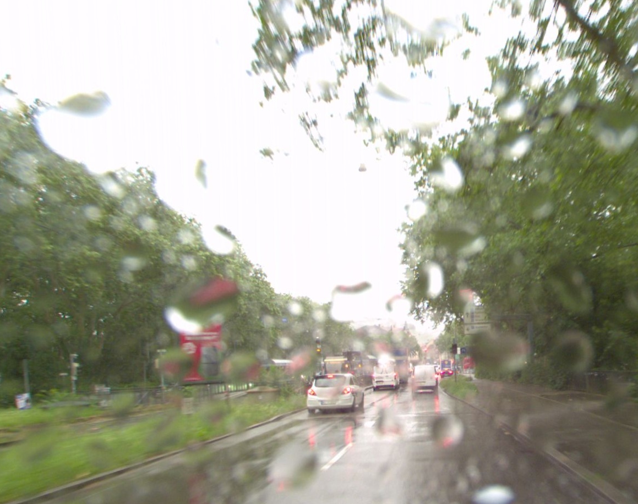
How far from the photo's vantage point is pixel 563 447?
8314mm

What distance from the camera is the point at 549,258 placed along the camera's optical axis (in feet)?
68.5

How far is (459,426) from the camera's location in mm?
33155

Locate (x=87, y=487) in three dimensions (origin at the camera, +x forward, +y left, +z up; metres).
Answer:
(7.99, 3.28, -3.37)

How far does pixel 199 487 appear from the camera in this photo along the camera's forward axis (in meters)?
15.3

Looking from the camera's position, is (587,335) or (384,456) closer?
(384,456)

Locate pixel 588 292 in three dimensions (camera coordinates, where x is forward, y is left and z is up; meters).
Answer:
(23.30, -12.63, -1.65)

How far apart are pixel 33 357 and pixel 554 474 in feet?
160

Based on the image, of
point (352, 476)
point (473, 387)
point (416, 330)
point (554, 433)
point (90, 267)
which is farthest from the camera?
point (90, 267)

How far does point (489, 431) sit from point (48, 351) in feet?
120

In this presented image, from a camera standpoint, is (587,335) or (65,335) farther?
(65,335)

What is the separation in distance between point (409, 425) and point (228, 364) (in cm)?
4220

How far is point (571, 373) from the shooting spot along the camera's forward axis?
22689mm

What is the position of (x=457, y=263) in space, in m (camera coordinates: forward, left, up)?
(25.93, -6.90, -0.45)

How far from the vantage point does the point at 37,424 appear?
21106 mm

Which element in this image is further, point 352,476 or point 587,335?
point 587,335

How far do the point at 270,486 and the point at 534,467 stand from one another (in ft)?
12.7

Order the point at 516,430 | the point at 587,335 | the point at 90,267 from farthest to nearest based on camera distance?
the point at 90,267 > the point at 587,335 > the point at 516,430

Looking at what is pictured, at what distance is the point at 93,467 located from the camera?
8.75 m

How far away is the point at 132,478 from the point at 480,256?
59.5 feet

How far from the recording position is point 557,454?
307 inches

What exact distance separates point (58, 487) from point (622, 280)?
22.4m

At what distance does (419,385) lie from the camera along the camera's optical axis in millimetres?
32626
